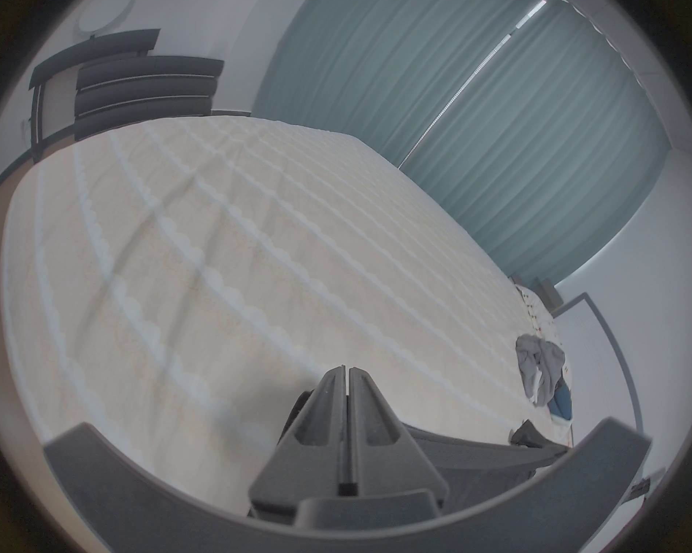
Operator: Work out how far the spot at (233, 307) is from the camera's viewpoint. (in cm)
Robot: approximately 15.5 centimetres
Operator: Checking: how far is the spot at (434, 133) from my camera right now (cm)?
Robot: approximately 109.6 centimetres
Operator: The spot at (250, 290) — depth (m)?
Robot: approximately 0.172 metres
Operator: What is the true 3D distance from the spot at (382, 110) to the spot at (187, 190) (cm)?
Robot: approximately 159.7 centimetres
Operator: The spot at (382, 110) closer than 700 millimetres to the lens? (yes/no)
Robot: no
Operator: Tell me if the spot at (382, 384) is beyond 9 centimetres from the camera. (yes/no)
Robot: yes
